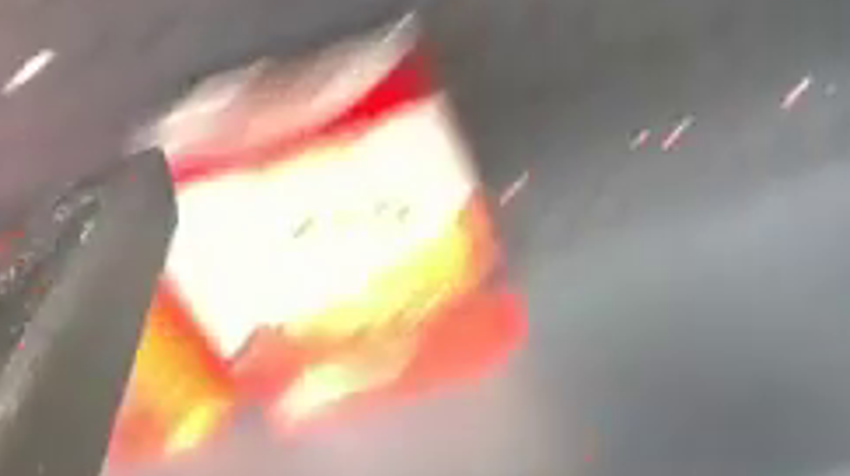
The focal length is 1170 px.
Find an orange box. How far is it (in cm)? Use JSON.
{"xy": [337, 232], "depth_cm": 40.3}
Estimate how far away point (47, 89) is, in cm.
39.3
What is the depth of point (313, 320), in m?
0.428
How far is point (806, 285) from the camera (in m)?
0.473
